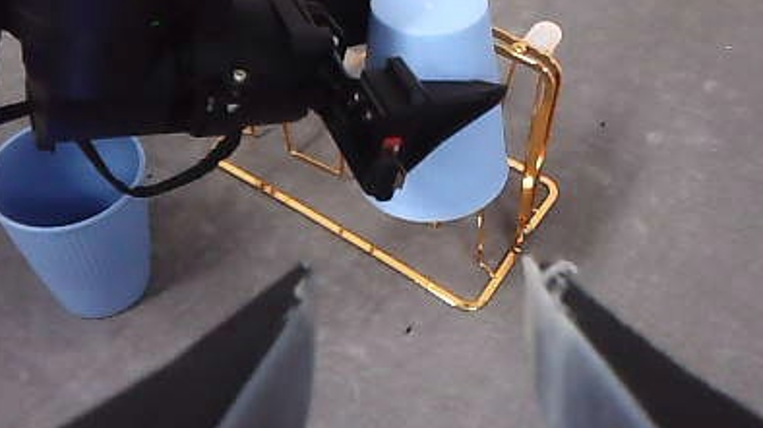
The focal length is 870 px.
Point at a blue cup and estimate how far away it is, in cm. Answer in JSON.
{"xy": [80, 231], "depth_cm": 45.4}
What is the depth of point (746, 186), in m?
0.645
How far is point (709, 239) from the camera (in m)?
0.610
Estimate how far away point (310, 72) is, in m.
0.353
